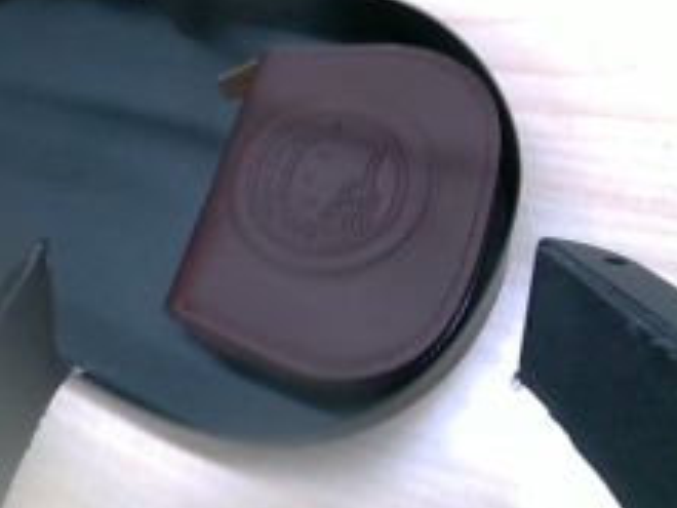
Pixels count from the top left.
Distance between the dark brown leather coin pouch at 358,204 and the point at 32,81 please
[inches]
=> 6.7 in
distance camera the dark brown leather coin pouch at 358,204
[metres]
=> 0.196 m
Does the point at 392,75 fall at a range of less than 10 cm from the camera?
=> no
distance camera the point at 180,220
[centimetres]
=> 23.6 cm
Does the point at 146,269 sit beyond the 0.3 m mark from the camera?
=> no
